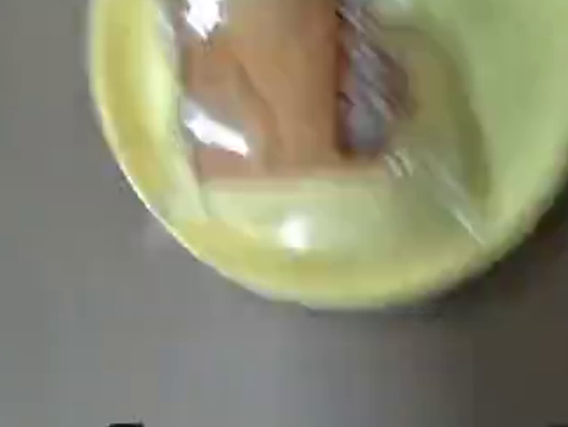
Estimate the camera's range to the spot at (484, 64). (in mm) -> ~252 millimetres
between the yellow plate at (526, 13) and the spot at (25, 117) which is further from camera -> the spot at (25, 117)
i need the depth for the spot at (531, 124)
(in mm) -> ~245 millimetres
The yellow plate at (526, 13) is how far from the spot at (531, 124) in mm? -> ~41 millimetres
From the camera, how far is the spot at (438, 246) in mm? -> ~254 millimetres
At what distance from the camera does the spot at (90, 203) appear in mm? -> ~305 millimetres
